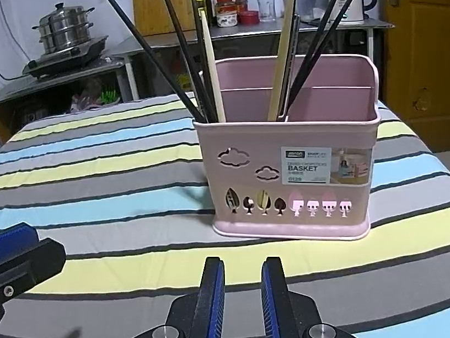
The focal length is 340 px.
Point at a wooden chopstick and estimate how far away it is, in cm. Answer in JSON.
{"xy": [197, 115], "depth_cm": 27.2}
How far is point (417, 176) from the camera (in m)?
0.340
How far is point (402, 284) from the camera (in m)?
0.234
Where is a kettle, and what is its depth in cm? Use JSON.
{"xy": [363, 8], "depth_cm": 118.5}
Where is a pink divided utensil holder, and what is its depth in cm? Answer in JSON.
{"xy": [295, 177], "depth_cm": 26.8}
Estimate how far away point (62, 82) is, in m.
1.217
